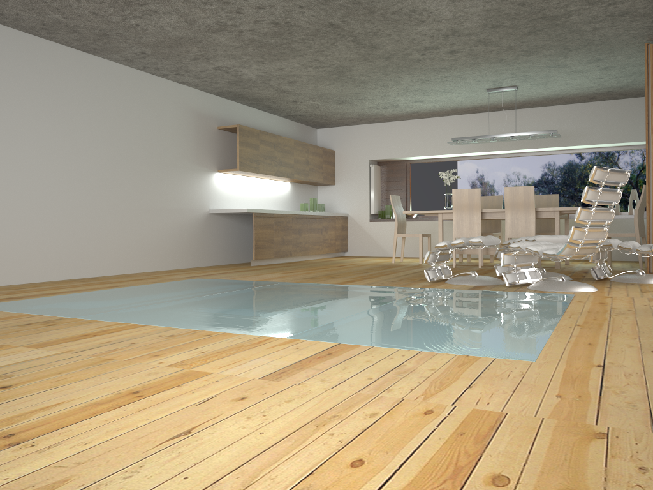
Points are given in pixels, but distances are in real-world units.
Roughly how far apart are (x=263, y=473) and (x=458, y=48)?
5.70 m

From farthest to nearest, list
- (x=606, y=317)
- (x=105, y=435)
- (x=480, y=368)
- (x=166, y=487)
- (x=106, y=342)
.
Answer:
(x=606, y=317)
(x=106, y=342)
(x=480, y=368)
(x=105, y=435)
(x=166, y=487)

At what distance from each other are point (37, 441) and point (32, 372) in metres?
0.75

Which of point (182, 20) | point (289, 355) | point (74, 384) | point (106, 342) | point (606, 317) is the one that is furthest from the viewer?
point (182, 20)

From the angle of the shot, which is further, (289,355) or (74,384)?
(289,355)

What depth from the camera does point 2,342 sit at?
8.52 feet

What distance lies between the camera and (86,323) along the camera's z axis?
3.10 metres

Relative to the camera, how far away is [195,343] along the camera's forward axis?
254 cm

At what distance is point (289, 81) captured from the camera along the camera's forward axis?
7.40 metres

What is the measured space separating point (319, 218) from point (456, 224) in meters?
2.89

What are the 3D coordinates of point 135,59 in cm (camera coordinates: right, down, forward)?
(-217, -191, 641)

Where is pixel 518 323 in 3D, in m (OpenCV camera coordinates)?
(1.02, 0.51, 3.02)

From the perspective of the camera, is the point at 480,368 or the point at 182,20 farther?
the point at 182,20

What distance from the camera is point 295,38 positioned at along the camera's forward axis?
574 centimetres

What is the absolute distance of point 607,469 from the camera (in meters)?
1.19

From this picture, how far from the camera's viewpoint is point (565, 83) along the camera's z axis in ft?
25.0

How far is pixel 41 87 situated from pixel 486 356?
17.2 feet

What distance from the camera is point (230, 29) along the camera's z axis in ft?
18.0

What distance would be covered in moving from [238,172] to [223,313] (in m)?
5.04

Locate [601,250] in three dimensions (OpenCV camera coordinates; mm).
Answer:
(2661, 217, 5478)

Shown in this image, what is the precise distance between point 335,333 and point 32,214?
162 inches

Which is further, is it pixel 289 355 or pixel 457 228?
pixel 457 228

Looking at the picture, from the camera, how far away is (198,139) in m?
7.79
